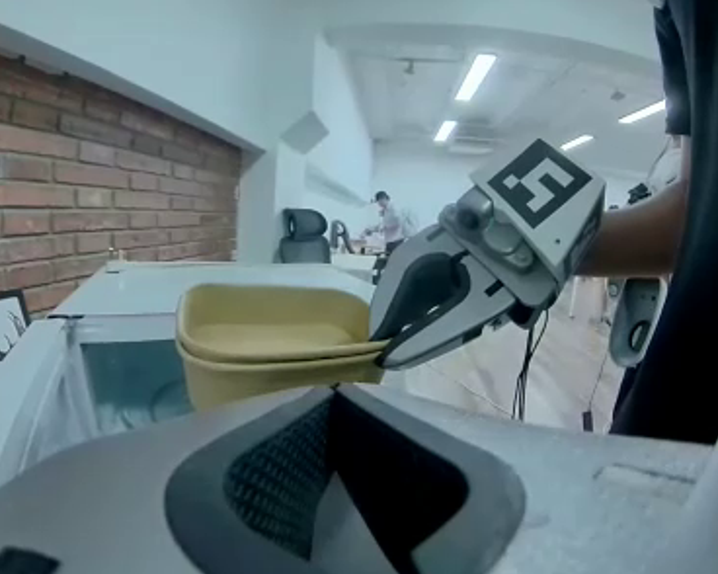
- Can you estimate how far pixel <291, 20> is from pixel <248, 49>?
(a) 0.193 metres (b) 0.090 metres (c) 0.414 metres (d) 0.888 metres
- c
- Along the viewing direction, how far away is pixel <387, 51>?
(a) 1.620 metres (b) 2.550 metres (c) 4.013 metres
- b
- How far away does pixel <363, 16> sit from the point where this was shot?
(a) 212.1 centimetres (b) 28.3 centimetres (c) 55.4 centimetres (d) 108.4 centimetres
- d
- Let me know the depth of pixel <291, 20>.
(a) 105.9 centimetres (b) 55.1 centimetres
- a
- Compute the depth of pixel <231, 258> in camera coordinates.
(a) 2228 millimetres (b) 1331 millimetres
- b
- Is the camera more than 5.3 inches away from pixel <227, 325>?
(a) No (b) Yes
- b
